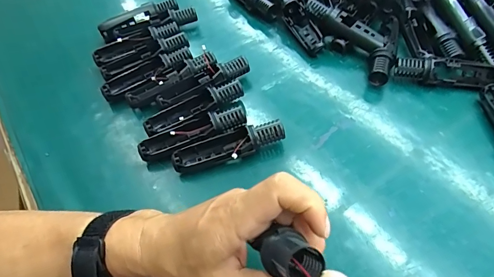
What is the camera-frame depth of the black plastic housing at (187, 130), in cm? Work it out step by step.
Edge pixels: (139, 154), (244, 108)
Real span across the view: about 12.9 cm
Apparent span = sqrt((244 - 139)^2 + (154 - 108)^2) = 115 px
Focal length: about 350 px
Distance from the camera = focal length * real span / apparent span = 350 * 12.9 / 115 = 39.3 cm
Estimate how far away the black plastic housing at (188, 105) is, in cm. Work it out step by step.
Edge pixels: (143, 127), (240, 84)
Real span across the view: about 12.4 cm
Apparent span = sqrt((240 - 143)^2 + (127 - 84)^2) = 106 px
Distance from the camera = focal length * real span / apparent span = 350 * 12.4 / 106 = 40.9 cm
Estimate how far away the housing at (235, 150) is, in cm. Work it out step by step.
Edge pixels: (173, 167), (284, 127)
Real span across the view: about 12.7 cm
Apparent span = sqrt((284 - 173)^2 + (167 - 127)^2) = 118 px
Distance from the camera = focal length * real span / apparent span = 350 * 12.7 / 118 = 37.7 cm
